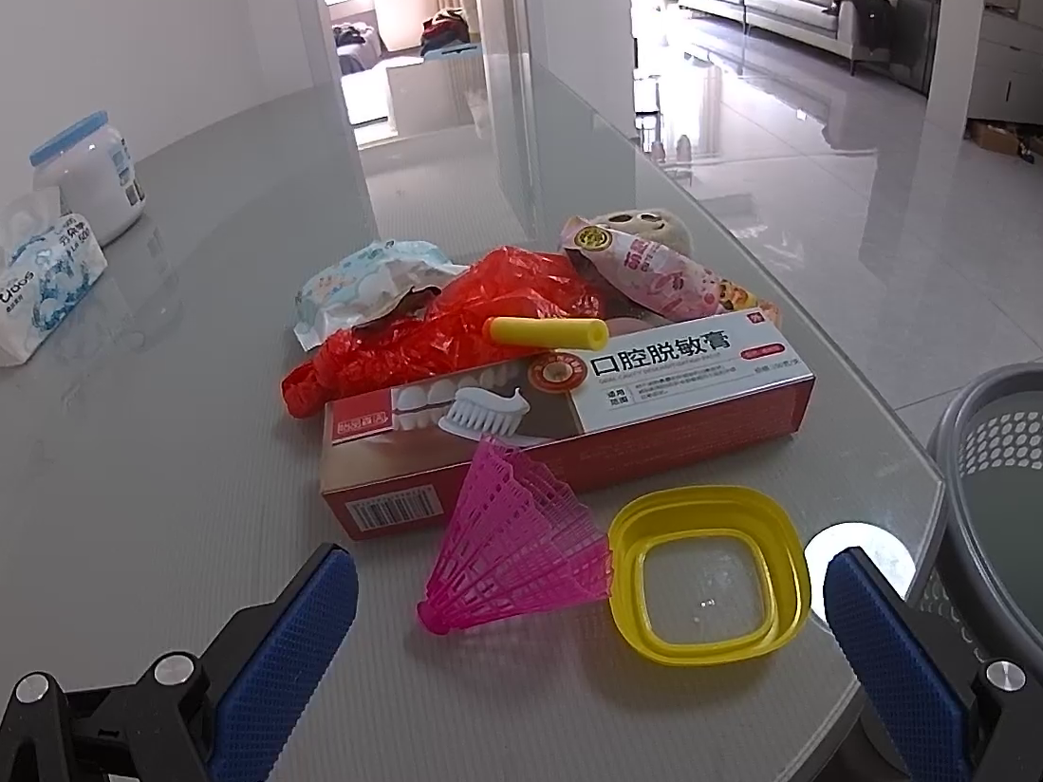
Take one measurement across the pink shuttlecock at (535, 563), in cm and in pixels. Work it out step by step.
Actual span ≈ 5.6 cm
Opposite edges: (446, 530), (608, 590)
Apparent span = √((608 - 446)² + (590 - 530)²) = 173 px
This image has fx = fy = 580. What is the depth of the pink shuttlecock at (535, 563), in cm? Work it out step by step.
Depth = focal length × actual span / apparent span = 580 × 5.6 / 173 = 18.8 cm
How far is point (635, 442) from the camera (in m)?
0.23
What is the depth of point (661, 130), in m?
2.65
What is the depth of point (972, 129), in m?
2.70
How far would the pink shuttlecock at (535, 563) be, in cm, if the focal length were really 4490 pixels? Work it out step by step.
Depth = focal length × actual span / apparent span = 4490 × 5.6 / 173 = 145.3 cm
